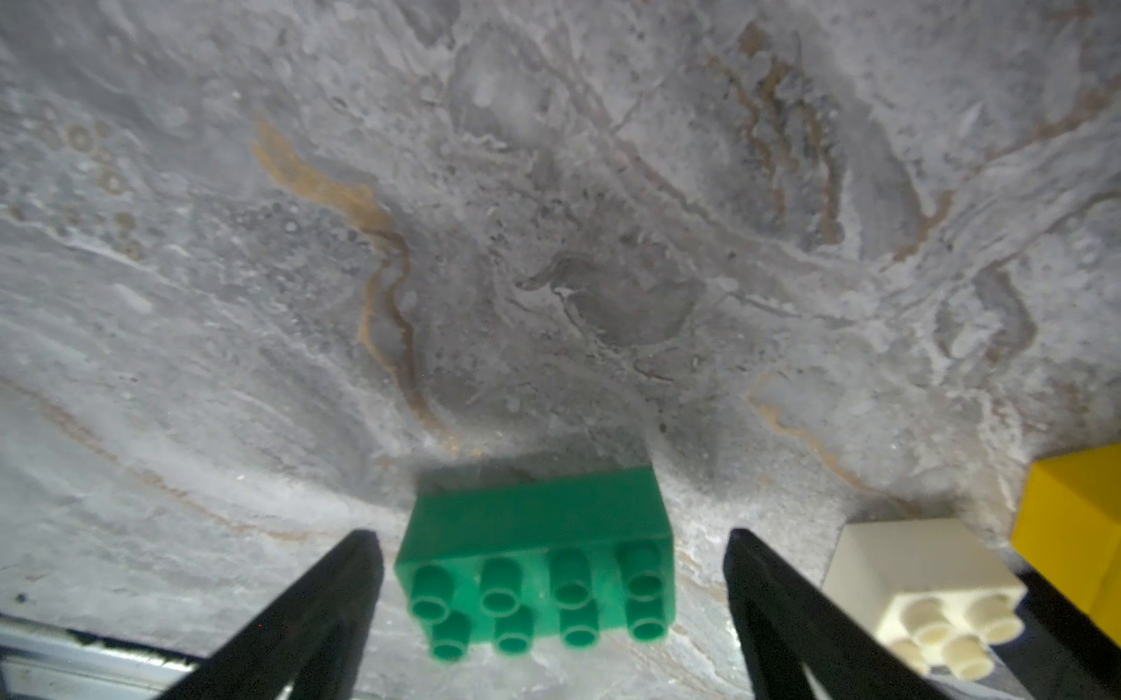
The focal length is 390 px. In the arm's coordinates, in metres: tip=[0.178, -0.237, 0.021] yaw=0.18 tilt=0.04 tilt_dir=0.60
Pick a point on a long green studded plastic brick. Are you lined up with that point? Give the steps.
Long green studded plastic brick: pixel (535, 510)
Going straight down, the gripper lands at: (553, 554)
Error right in the picture ≈ -0.004 m
Error up in the picture ≈ 0.008 m
Picture right, in the arm's axes = (cos(yaw), sin(yaw)) = (cos(0.18), sin(0.18)) = (0.984, 0.179)
Picture up, in the arm's axes = (-sin(yaw), cos(yaw)) = (-0.179, 0.984)
Move = error right × picture right + error up × picture up = -0.004 × (0.984, 0.179) + 0.008 × (-0.179, 0.984) = (-0.005, 0.007) m
Goal = tip + move = (0.178, -0.237) + (-0.005, 0.007) = (0.173, -0.230) m
Distance to move = √((-0.005)² + 0.007²) = 0.009 m
Lined up (within 0.02 m)? 0.009 < 0.02, so yes
